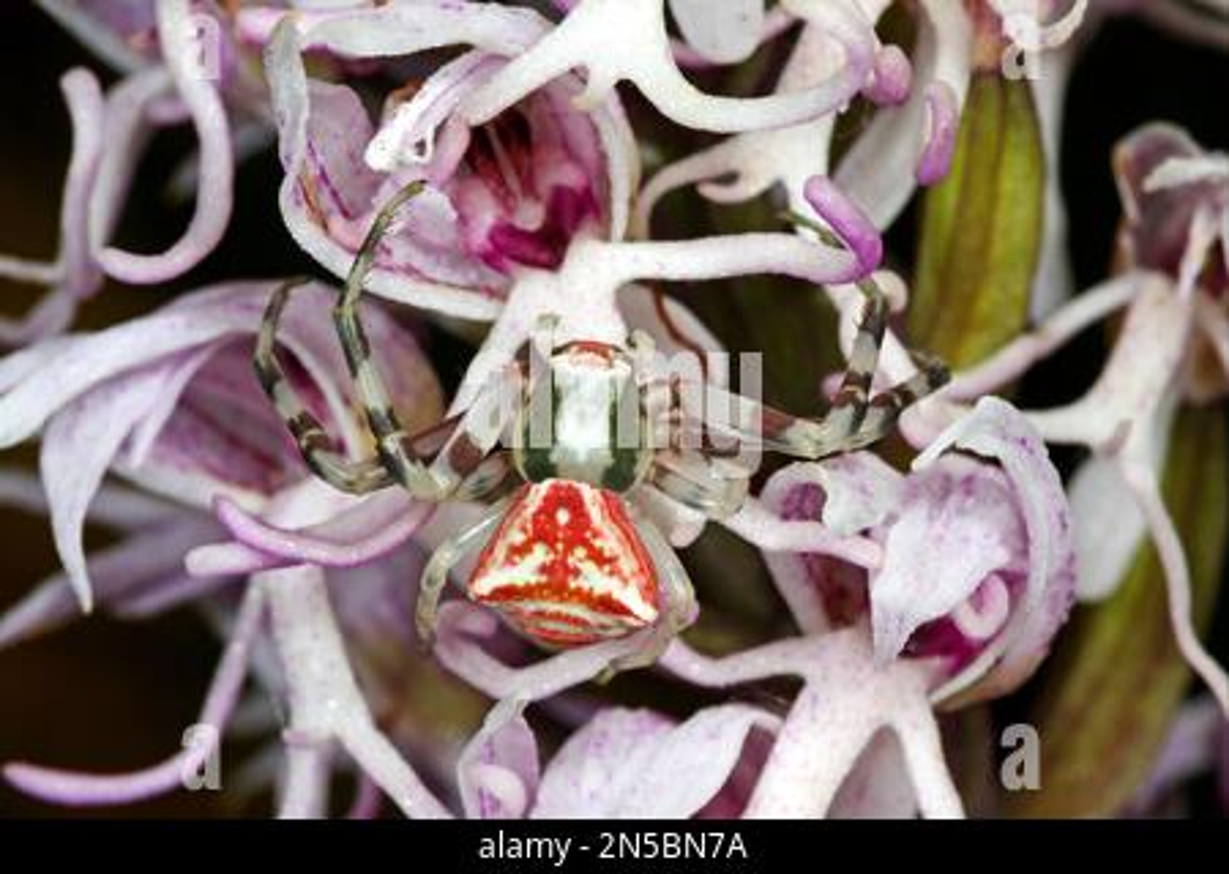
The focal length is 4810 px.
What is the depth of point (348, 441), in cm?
11.8
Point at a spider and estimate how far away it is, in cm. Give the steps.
Position in the image: (572, 465)
Edge pixels: (304, 454), (932, 389)
Span in pixels = √((932 − 304)² + (454 − 389)²) = 631 px
Actual span ≈ 1.4 cm
Distance = focal length × actual span / span in pixels = 4810 × 1.4 / 631 = 10.7 cm
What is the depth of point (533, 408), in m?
0.111
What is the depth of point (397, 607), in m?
0.124
